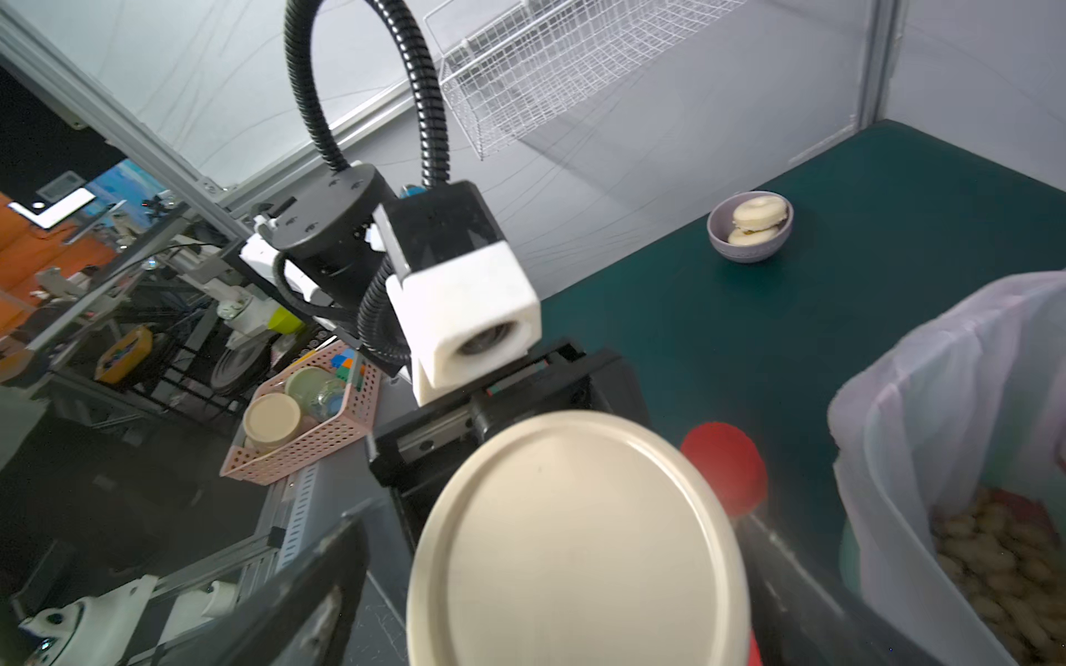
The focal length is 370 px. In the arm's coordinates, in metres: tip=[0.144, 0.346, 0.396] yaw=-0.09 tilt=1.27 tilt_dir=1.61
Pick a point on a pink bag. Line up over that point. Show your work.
Pink bag: pixel (922, 374)
Going straight down, the gripper lands at: (548, 537)
Error right in the picture ≈ 0.160 m
Error up in the picture ≈ 0.089 m
Picture right, in the arm's axes = (cos(yaw), sin(yaw)) = (cos(-0.09), sin(-0.09)) = (0.996, -0.090)
Picture up, in the arm's axes = (-sin(yaw), cos(yaw)) = (0.090, 0.996)
Move = error right * picture right + error up * picture up = 0.160 * (0.996, -0.090) + 0.089 * (0.090, 0.996) = (0.167, 0.074) m
Target = tip + move = (0.144, 0.346) + (0.167, 0.074) = (0.311, 0.420) m
Distance to move = sqrt(0.167^2 + 0.074^2) = 0.183 m
Lined up before moving (within 0.02 m)? 0.183 >= 0.02, so no
